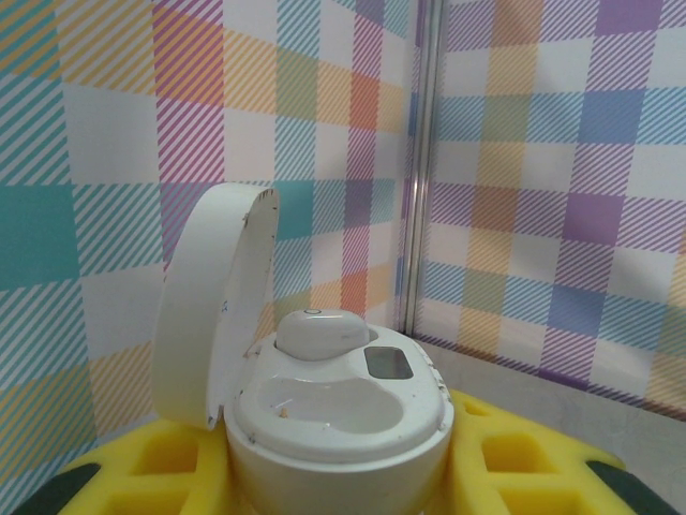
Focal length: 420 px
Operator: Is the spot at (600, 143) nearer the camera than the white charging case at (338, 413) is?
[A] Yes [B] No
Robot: B
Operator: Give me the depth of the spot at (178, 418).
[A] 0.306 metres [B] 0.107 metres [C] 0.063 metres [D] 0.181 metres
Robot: C
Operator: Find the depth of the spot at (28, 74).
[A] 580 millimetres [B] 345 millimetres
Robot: B
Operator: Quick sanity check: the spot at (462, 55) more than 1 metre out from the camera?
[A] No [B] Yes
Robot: A
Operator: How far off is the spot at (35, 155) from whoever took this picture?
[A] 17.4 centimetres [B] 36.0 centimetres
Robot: B
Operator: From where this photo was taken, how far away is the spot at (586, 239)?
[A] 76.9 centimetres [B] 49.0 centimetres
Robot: A
